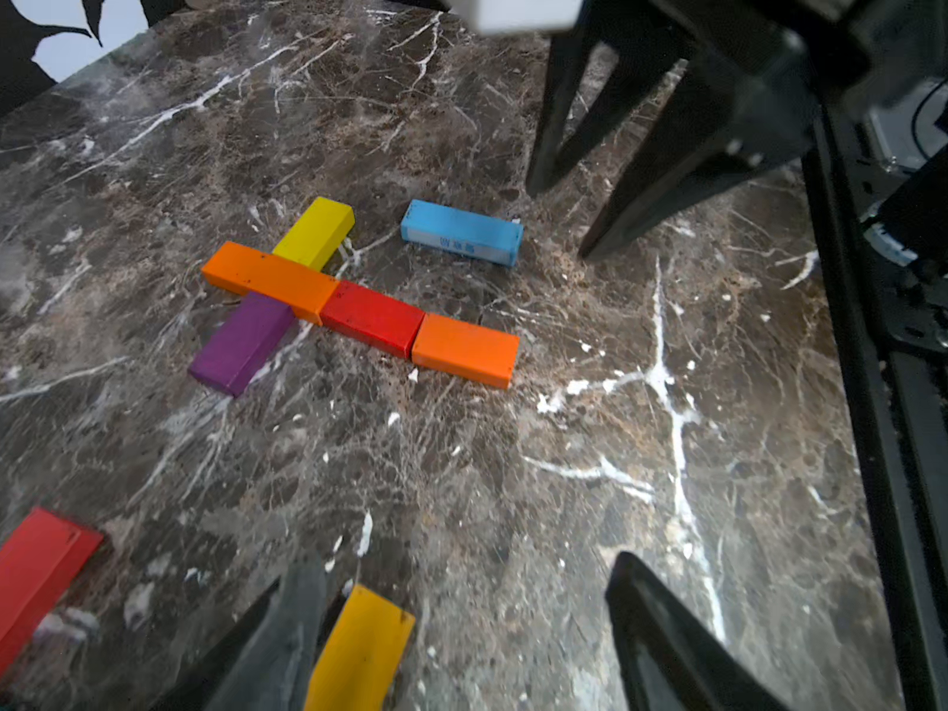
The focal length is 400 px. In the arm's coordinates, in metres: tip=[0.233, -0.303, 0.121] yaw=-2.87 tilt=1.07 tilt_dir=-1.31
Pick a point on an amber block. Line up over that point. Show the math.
Amber block: pixel (357, 652)
Going straight down, the gripper lands at: (456, 601)
Gap right in the picture ≈ -0.040 m
Gap up in the picture ≈ -0.017 m
Picture right, in the arm's axes = (cos(yaw), sin(yaw)) = (cos(-2.87), sin(-2.87)) = (-0.963, -0.268)
Picture up, in the arm's axes = (-sin(yaw), cos(yaw)) = (0.268, -0.963)
Move = gap right × picture right + gap up × picture up = -0.040 × (-0.963, -0.268) + (-0.017) × (0.268, -0.963) = (0.034, 0.027) m
Target = tip + move = (0.233, -0.303) + (0.034, 0.027) = (0.267, -0.276) m
Length of the move = √(0.034² + 0.027²) = 0.043 m
Lined up to begin with (within 0.02 m)? 0.043 ≥ 0.02, so no
